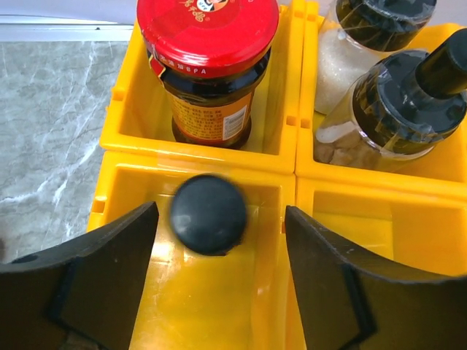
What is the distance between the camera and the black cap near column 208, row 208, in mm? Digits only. 138
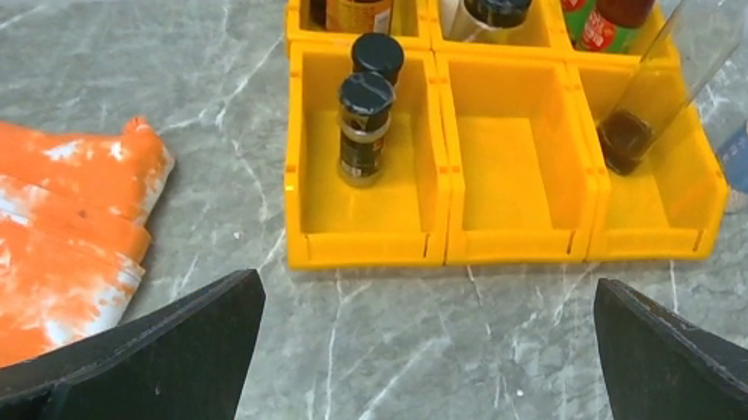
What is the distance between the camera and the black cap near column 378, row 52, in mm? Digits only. 455
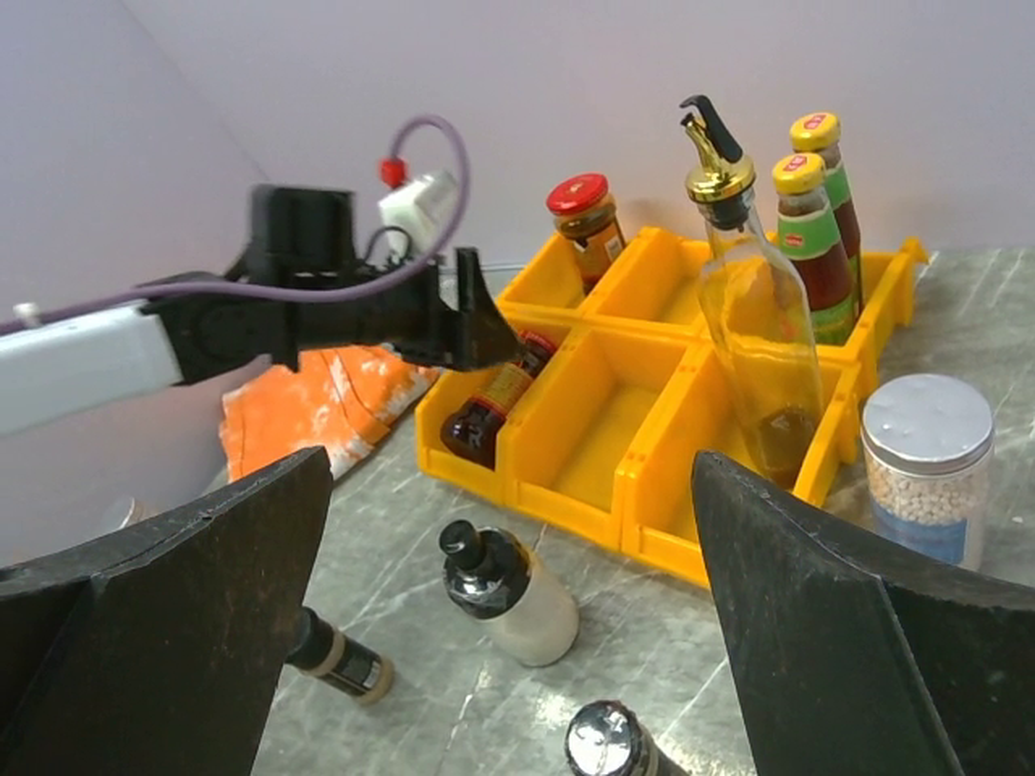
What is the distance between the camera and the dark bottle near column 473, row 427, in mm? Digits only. 594
